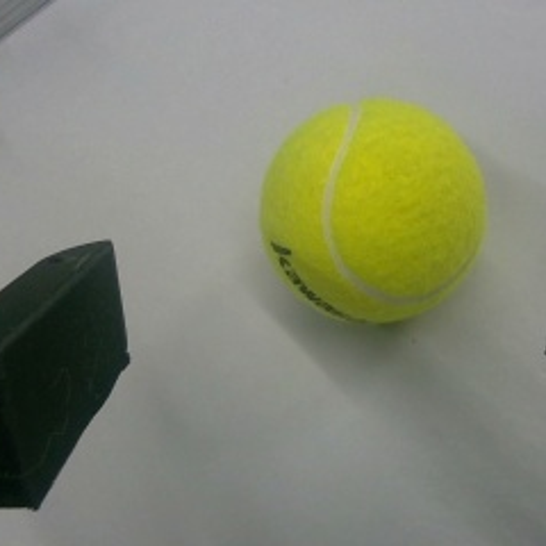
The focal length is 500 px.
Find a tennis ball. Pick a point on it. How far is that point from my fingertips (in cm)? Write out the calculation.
Where the fingertips would meet: pixel (340, 310), depth ≈ 11.2 cm
Tennis ball: pixel (374, 201), depth ≈ 11.9 cm
Ahead = object depth - fingertip depth = 11.9 - 11.2 = 0.7 cm
Right of the fingertips ≈ 0.9 cm
Down from the fingertips ≈ -2.6 cm
Total distance = √(ahead² + right² + down²) = √(0.7² + 0.9² + (-2.6)²) = 2.8 cm
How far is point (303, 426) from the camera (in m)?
0.16
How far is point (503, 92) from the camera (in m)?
0.20
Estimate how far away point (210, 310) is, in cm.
18.5
